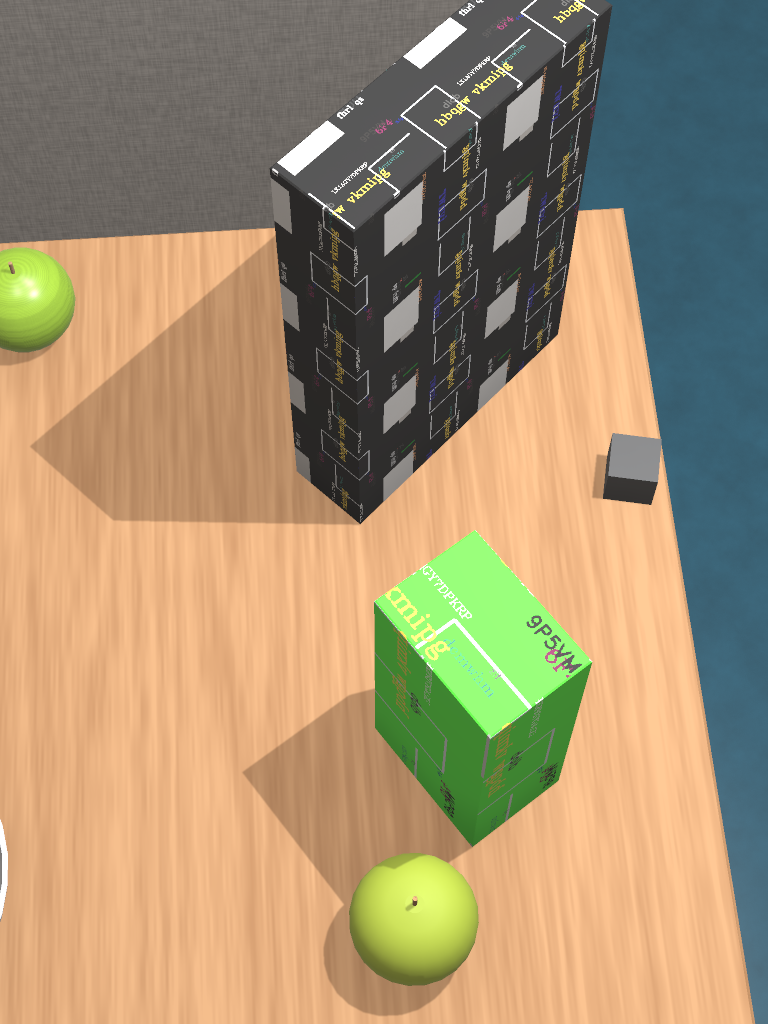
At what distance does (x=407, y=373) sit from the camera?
0.97 meters

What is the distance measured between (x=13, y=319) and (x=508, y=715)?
438 millimetres

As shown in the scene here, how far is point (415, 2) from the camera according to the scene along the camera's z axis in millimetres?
1499

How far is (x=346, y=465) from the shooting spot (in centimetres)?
101.9

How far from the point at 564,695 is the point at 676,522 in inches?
51.57

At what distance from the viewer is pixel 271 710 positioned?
1018mm

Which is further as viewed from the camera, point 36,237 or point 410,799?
point 36,237

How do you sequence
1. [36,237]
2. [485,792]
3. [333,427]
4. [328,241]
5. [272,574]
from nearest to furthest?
[328,241] → [485,792] → [333,427] → [272,574] → [36,237]

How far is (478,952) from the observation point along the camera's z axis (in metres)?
0.96

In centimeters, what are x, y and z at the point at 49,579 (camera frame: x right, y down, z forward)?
(-20.0, 4.0, 105.6)

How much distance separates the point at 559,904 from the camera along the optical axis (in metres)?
0.97

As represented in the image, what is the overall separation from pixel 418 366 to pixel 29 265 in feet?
0.89

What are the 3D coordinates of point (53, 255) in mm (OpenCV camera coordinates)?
(-218, -169, 1162)

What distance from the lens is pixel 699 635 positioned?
2067mm

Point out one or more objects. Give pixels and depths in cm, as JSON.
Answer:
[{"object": "box", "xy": [432, 237], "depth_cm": 87.8}]

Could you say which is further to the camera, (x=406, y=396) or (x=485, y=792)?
(x=406, y=396)

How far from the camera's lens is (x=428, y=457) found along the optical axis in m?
1.09

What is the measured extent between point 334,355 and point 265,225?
87.5 cm
